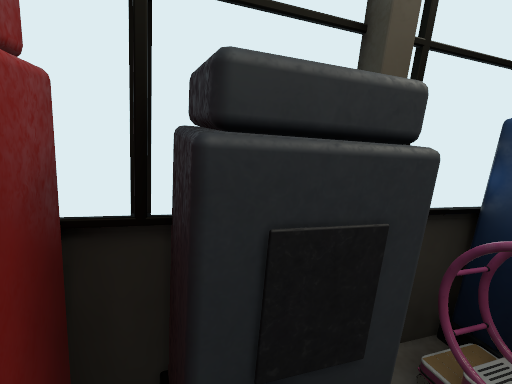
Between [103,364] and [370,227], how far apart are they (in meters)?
1.347

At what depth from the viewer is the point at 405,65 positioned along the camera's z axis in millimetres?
1306

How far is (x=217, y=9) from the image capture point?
114.2cm

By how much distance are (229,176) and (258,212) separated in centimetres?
13.2

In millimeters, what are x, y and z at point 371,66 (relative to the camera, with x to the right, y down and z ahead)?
(520, -565, 1323)

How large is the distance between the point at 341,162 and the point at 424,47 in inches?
42.57

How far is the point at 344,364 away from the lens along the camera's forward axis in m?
1.066

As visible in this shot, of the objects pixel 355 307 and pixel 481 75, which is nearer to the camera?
pixel 355 307

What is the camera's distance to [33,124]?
32.23 inches

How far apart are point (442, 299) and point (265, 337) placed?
1260 mm

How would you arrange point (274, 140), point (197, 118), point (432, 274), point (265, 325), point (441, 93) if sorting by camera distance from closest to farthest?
point (274, 140), point (265, 325), point (197, 118), point (441, 93), point (432, 274)

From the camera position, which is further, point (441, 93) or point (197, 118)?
point (441, 93)

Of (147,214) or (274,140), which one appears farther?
(147,214)

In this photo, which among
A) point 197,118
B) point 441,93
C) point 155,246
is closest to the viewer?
point 197,118

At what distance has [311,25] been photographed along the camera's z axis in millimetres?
1285

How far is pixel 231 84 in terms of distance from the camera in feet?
2.444

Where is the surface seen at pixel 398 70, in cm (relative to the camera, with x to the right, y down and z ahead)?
(63.1, -53.8, 130.0)

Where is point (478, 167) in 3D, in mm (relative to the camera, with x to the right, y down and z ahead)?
(1424, -157, 1880)

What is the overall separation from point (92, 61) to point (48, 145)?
13.37 inches

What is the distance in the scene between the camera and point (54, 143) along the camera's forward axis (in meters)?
1.009

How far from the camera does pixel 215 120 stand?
2.542 feet

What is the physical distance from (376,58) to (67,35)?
3.973ft

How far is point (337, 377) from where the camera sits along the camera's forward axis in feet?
3.510
